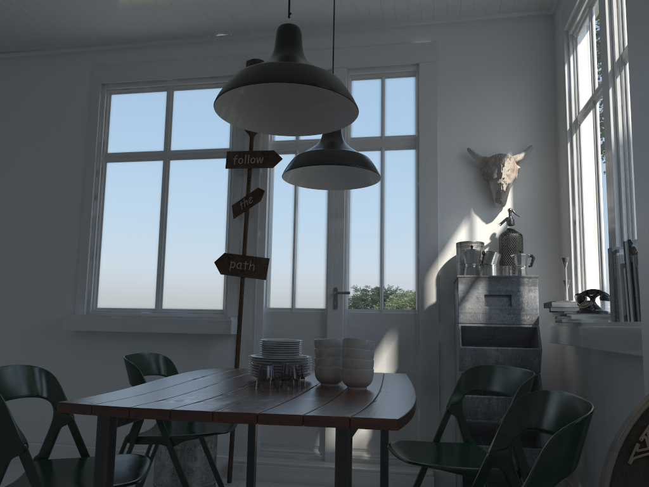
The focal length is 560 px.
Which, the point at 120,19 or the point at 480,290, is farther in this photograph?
the point at 120,19

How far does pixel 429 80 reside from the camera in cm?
454

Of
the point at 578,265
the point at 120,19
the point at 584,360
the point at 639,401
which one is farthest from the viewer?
the point at 120,19

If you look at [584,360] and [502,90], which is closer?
[584,360]

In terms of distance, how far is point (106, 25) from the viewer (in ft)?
15.7

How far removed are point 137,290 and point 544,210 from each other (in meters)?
3.41

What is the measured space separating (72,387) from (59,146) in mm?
2161

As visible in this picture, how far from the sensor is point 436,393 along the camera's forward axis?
4231 mm

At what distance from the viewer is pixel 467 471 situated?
245 cm

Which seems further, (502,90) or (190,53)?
(190,53)

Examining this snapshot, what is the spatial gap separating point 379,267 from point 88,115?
2983mm

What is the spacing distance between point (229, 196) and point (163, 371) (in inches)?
68.1

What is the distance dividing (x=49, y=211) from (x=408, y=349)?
339 centimetres

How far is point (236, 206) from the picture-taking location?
15.1 ft

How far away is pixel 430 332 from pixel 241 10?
9.72ft

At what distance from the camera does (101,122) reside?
5086 mm

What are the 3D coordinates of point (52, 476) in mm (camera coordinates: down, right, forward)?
(897, -1094, 2264)

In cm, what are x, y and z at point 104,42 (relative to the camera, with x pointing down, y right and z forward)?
(-191, -198, 508)

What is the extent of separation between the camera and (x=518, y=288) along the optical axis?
3611 millimetres

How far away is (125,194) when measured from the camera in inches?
197

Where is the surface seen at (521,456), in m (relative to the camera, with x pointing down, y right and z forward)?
(0.89, 0.87, 2.46)

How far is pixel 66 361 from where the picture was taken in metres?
4.84

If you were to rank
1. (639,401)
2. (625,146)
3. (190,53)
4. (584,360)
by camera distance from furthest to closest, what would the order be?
(190,53)
(584,360)
(625,146)
(639,401)
